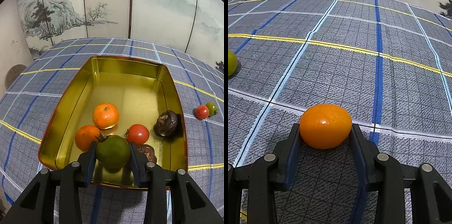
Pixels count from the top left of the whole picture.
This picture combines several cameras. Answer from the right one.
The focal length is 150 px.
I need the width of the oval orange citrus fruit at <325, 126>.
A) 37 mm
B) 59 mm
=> A
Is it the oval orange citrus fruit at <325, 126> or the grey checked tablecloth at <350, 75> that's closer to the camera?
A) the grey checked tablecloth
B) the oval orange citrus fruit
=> B
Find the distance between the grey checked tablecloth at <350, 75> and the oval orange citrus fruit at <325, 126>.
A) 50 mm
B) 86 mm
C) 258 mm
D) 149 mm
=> B
